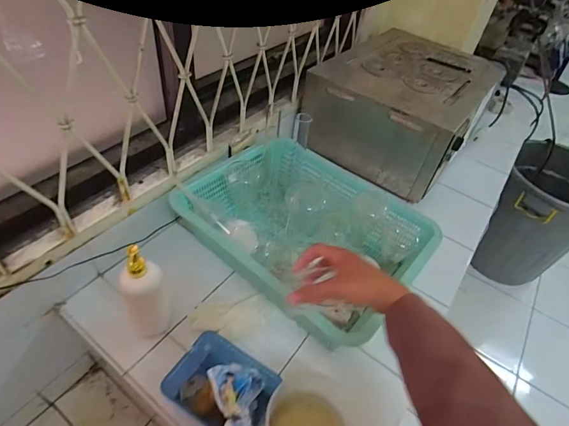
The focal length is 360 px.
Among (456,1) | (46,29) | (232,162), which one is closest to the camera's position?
(46,29)

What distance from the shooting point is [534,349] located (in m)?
1.684

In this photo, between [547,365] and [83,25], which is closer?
[83,25]

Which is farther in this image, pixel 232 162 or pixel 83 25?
pixel 232 162

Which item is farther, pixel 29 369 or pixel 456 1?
pixel 456 1

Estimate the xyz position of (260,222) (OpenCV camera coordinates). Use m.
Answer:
(-0.057, 0.022, 0.849)

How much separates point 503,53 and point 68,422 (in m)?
1.998

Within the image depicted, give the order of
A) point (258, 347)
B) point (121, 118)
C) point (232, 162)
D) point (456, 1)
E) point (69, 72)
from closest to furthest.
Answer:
point (69, 72)
point (121, 118)
point (258, 347)
point (232, 162)
point (456, 1)

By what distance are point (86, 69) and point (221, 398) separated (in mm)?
501

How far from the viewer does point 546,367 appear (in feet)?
5.331

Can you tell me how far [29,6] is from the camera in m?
0.404

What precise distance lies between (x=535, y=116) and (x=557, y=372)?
1.126 meters

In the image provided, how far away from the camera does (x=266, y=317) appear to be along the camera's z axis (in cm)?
68.2

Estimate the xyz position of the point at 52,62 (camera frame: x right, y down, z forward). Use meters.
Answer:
(-0.294, -0.191, 0.451)

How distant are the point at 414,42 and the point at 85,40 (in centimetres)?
109.1

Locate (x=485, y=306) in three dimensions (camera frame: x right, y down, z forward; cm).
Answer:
(102.0, 47.5, 182.7)

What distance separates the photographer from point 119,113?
0.570 m

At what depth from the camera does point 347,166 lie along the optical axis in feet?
3.396

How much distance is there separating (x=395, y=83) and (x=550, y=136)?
1.252 metres

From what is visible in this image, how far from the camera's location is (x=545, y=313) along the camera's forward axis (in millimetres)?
1718

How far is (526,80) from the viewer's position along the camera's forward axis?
1.743 m

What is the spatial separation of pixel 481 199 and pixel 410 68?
432 millimetres

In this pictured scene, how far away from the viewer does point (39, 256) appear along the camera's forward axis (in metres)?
0.583
